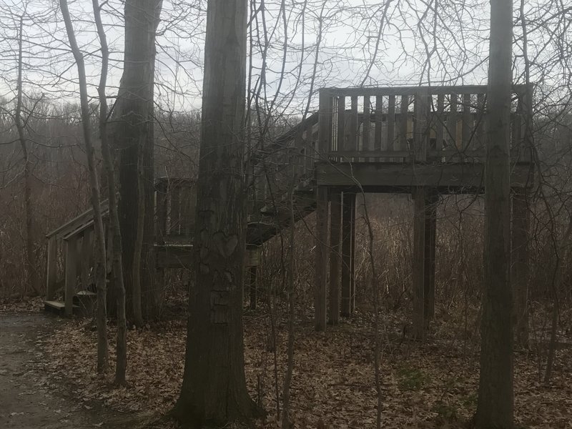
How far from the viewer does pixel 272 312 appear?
20.2ft

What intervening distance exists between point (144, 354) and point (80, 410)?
2467 mm

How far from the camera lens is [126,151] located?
1112 centimetres

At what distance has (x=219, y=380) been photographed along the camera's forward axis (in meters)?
5.43

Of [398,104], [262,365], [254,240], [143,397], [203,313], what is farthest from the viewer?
[254,240]

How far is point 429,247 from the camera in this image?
12.3 metres

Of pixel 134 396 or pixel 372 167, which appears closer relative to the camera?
pixel 134 396

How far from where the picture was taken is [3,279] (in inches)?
592

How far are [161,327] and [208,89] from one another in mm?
6468

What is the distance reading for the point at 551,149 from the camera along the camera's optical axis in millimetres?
10469

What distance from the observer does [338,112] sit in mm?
10320

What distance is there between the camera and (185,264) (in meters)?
11.9

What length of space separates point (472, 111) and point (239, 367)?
21.1 ft

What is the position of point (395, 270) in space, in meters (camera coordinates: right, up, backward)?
(2.71, -1.38, -15.03)

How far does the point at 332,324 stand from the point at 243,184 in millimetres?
6799

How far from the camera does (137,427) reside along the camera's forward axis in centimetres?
578

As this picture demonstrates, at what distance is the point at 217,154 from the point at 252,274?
329 inches

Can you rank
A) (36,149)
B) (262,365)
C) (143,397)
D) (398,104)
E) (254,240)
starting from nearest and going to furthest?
1. (143,397)
2. (262,365)
3. (398,104)
4. (254,240)
5. (36,149)

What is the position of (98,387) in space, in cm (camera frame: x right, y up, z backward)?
(-218, -201, -708)

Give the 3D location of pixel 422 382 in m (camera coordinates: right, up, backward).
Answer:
(1.75, -2.15, -7.80)

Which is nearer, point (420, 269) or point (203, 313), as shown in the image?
point (203, 313)

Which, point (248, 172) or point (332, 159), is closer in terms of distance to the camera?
point (248, 172)

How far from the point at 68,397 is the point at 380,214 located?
67.5ft
